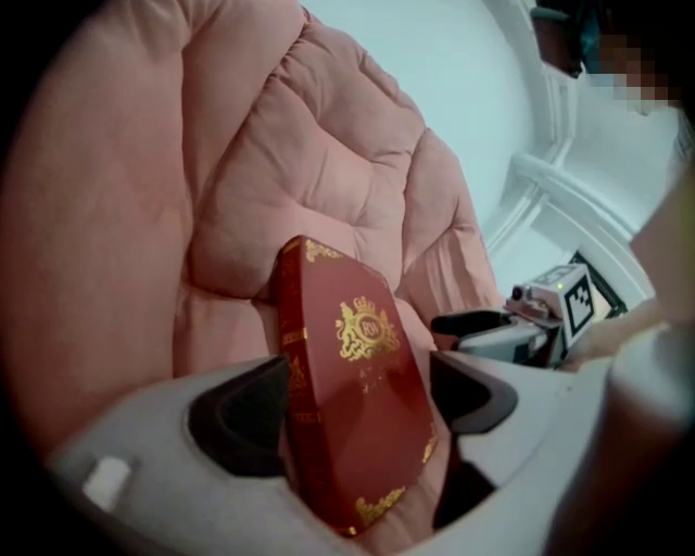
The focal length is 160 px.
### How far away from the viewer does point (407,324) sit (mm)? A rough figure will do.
Approximately 273 millimetres.

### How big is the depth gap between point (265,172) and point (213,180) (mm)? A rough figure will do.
Approximately 39 millimetres.

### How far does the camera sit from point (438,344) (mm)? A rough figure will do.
Approximately 269 millimetres.

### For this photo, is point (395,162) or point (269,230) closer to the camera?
Point (269,230).

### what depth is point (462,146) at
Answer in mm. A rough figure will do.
Approximately 937 millimetres.

